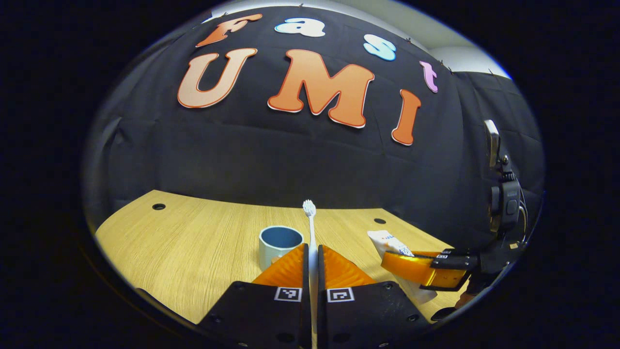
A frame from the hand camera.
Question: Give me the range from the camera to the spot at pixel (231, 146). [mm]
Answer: I'd estimate 499mm.

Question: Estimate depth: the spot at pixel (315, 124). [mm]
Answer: 544mm, roughly.

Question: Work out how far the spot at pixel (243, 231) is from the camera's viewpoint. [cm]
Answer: 39.6cm, roughly.

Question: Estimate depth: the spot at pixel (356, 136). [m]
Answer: About 0.600m from the camera.

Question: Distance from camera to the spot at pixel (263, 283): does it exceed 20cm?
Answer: no

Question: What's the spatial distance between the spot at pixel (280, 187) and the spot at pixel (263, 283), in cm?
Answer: Somewhere around 52.9cm.

